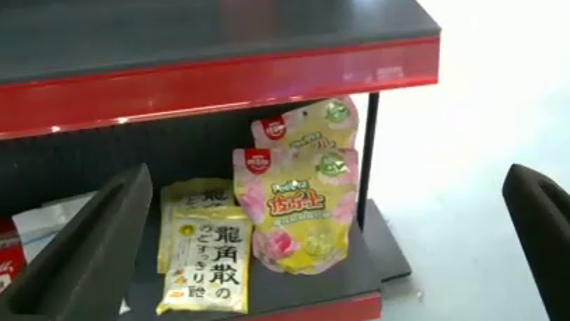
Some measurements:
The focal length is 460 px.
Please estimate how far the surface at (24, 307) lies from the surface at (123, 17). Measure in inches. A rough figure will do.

approx. 16 inches

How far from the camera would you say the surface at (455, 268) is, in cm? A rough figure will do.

approx. 134 centimeters

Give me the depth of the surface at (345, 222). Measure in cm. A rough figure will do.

approx. 69 centimeters

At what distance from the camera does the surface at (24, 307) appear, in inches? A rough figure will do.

approx. 3 inches

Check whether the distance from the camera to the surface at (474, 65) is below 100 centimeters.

no

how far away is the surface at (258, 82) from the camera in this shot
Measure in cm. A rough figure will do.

approx. 38 centimeters

